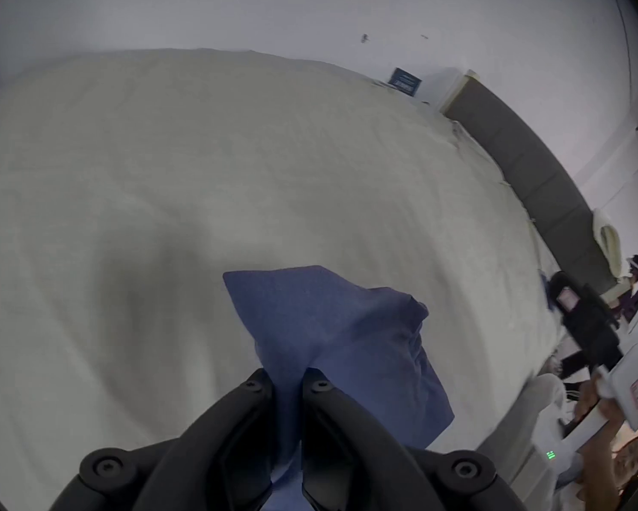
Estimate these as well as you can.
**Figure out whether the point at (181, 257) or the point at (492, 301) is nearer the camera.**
the point at (181, 257)

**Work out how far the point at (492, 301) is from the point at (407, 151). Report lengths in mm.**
391 mm

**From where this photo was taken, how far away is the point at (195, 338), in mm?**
184 mm

